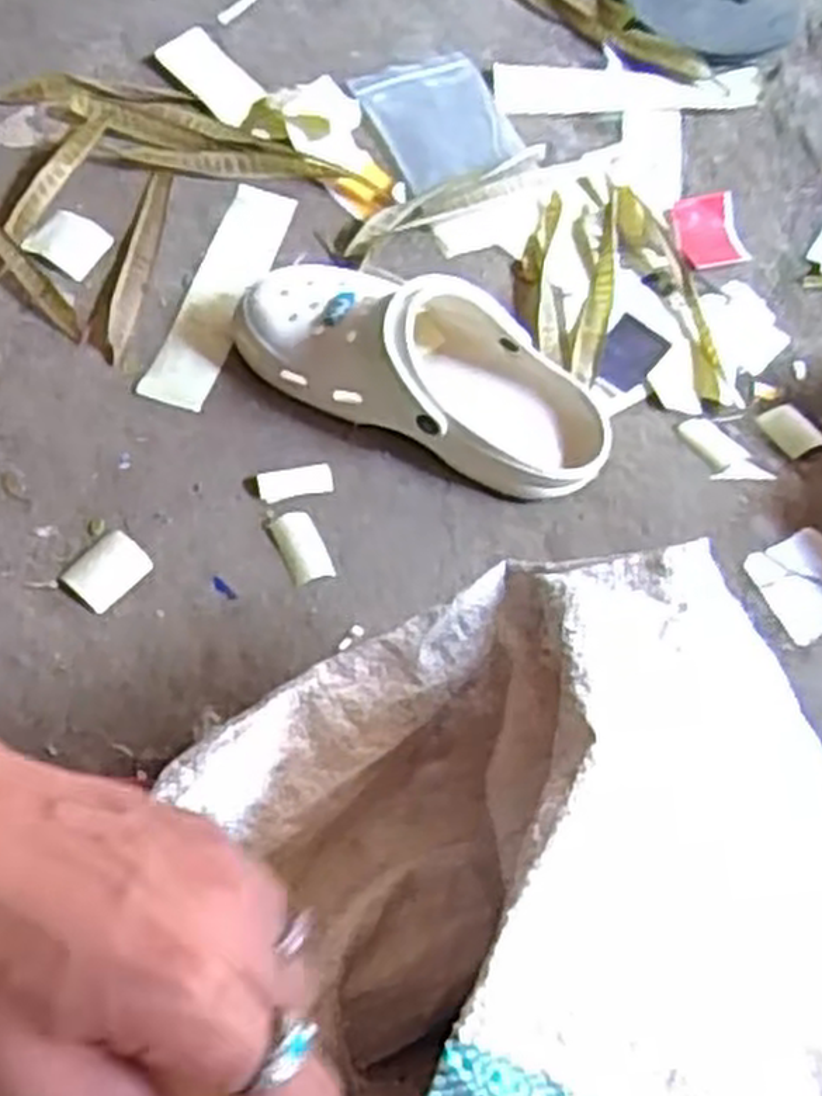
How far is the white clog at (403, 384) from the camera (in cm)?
66.7
